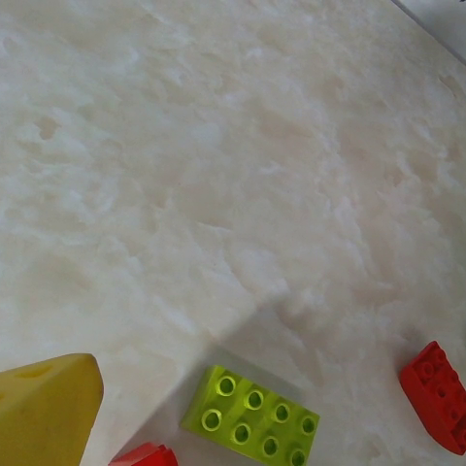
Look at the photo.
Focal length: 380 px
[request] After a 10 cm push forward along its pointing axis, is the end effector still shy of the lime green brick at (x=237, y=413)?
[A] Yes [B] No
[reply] [B] No
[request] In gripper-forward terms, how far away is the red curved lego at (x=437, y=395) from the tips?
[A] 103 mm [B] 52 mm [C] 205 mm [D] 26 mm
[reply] [A] 103 mm
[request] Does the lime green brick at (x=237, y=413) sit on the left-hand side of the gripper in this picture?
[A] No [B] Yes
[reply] [B] Yes
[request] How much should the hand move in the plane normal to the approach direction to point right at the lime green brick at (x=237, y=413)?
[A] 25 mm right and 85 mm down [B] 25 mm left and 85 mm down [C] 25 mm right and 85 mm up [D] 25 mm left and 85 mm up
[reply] [B] 25 mm left and 85 mm down
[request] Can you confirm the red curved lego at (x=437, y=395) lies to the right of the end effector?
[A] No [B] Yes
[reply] [B] Yes
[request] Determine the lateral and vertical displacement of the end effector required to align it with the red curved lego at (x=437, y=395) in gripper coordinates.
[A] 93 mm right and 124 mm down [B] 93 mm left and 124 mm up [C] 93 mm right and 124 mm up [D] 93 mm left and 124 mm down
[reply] [A] 93 mm right and 124 mm down
